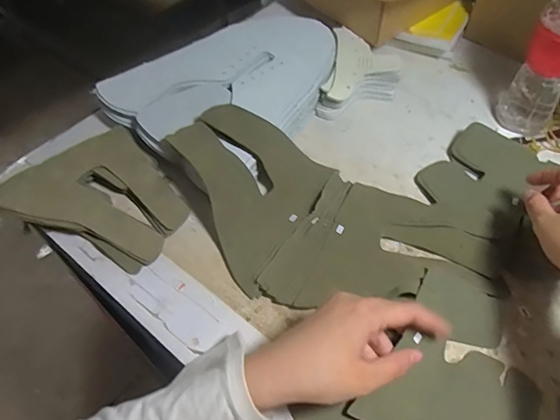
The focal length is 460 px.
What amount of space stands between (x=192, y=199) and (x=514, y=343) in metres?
0.325

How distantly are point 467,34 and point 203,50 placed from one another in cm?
35.8

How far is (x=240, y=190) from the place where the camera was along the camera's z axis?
0.448m

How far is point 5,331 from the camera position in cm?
153.9

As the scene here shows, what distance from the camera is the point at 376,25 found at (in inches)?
21.23

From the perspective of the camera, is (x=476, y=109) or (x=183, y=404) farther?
(x=476, y=109)

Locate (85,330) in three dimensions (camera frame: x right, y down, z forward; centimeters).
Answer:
(-65.5, 40.9, 160.2)

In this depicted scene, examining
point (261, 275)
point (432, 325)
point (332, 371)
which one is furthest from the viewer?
point (261, 275)

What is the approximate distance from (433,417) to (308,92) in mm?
350

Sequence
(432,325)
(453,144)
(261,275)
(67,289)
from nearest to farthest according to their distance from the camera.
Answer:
(432,325)
(261,275)
(453,144)
(67,289)

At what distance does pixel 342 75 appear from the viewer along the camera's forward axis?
0.526 metres

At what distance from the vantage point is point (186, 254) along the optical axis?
43.9cm

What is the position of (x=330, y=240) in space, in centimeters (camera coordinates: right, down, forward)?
(4.8, 2.9, 42.7)

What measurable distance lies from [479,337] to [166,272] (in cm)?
28.1

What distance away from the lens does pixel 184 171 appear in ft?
1.560

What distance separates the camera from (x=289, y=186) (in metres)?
0.460

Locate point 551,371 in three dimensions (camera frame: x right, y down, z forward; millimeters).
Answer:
(219, 131, 354)

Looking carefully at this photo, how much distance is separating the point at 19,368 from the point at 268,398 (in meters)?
1.570

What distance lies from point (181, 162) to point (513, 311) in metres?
0.345

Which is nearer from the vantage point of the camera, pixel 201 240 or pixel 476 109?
pixel 201 240

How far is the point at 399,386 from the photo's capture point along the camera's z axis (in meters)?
0.350

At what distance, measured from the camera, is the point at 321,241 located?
428 mm

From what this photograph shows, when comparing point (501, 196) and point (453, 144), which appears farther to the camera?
point (453, 144)
